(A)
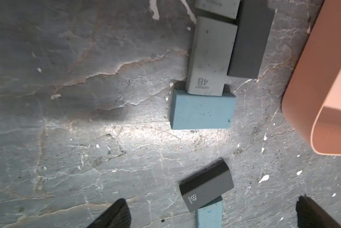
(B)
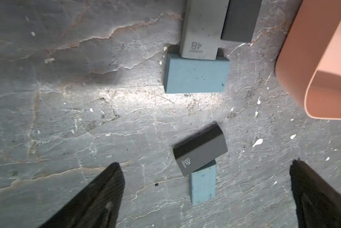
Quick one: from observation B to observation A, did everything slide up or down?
down
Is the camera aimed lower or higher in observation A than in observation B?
higher
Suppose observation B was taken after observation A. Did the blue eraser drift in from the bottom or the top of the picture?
the bottom
